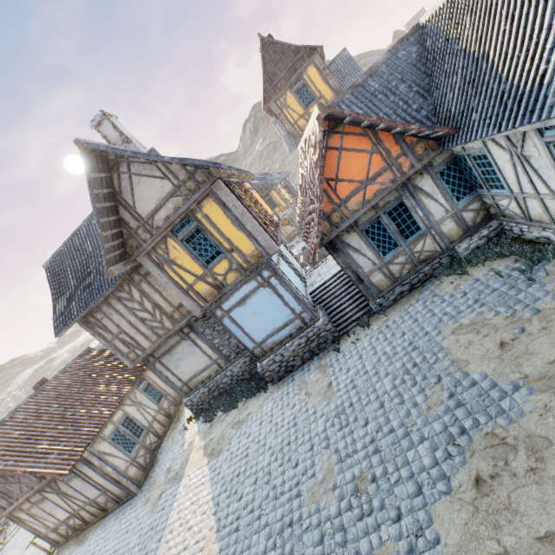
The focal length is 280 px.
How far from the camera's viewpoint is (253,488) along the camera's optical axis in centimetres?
765

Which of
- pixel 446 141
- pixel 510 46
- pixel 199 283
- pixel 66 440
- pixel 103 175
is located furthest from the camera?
pixel 66 440

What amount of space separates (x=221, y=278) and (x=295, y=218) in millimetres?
22964

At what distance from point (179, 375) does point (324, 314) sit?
7.63 meters

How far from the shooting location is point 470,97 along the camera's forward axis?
6578mm

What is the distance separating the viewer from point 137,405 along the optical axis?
14.3 meters

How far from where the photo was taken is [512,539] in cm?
379

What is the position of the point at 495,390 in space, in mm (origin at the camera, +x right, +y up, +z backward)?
(4212, -2186, -5359)

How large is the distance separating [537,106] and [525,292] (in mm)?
3971

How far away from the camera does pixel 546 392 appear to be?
4789 mm

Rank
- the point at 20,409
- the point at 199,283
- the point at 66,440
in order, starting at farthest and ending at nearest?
the point at 20,409 → the point at 66,440 → the point at 199,283

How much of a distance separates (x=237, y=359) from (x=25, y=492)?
33.2ft

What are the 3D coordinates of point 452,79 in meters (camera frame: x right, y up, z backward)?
(4.59, 5.20, -7.29)

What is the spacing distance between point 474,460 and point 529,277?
175 inches

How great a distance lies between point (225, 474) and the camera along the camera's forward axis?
891cm

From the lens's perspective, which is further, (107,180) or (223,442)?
(223,442)

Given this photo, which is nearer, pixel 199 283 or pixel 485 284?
pixel 485 284

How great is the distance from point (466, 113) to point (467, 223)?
3.47 meters

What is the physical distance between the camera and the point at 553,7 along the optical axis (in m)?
4.55

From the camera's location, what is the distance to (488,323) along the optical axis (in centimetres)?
658

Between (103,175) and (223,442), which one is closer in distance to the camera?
(103,175)

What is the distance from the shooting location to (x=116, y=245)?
913cm

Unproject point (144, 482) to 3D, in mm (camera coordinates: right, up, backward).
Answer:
(-5850, -9013, -12195)
